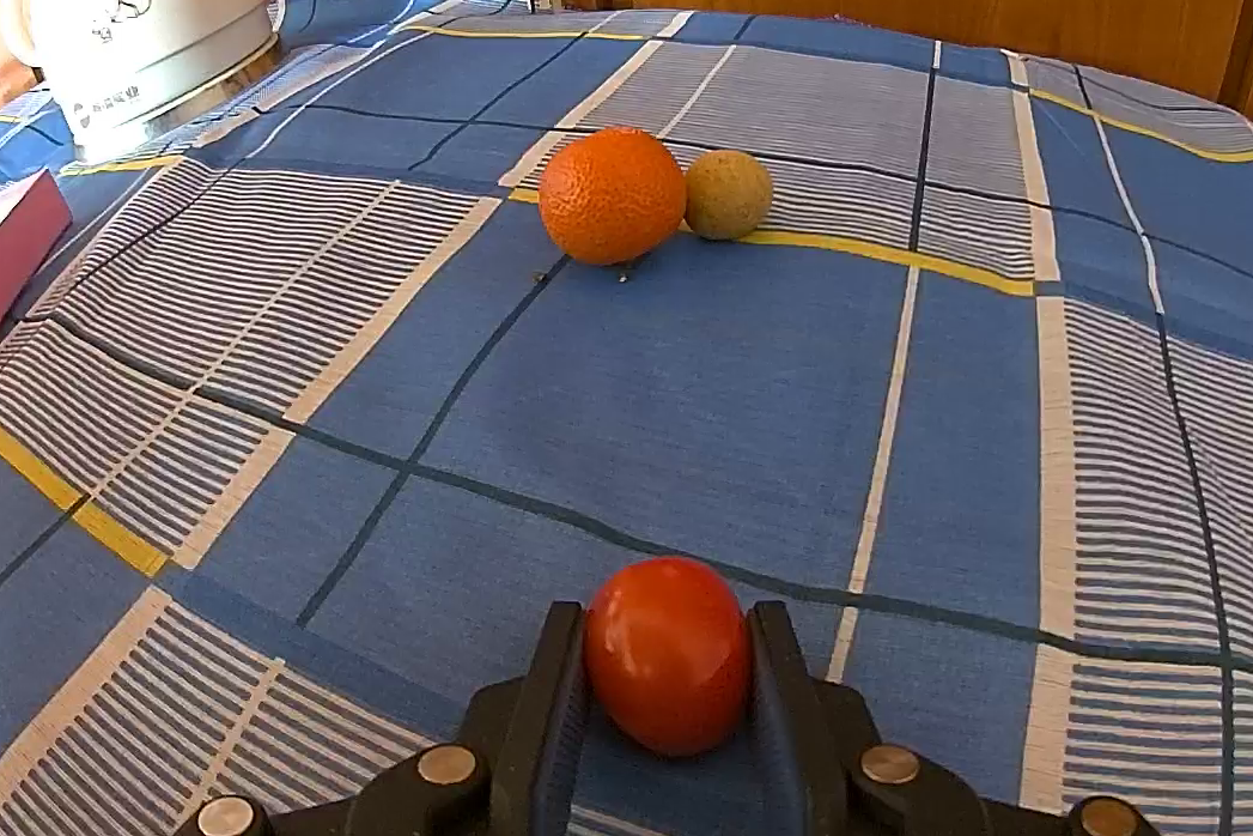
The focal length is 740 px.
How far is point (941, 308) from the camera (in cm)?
18.2
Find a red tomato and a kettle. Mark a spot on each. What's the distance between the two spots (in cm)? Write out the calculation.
Red tomato: pixel (664, 638), depth: about 10.4 cm
Kettle: pixel (139, 6), depth: about 26.5 cm
Offset in the image plane: about 37.6 cm
Depth offset = 26.5 - 10.4 = 16.1 cm
Straight-line distance = sqrt(offset in the image plane^2 + depth offset^2) = sqrt(37.6^2 + 16.1^2) = 40.9 cm
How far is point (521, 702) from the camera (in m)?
0.090
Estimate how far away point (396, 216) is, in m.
0.223
